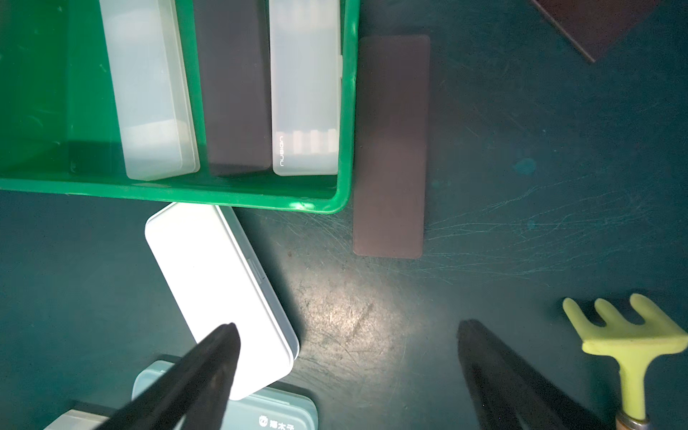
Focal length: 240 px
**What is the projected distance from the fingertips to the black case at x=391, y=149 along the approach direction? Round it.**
About 6 inches along the axis.

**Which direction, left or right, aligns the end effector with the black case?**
Right, as far as I can tell.

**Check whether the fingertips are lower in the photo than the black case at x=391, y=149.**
Yes.

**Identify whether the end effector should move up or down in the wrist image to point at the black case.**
Up, toward the black case.

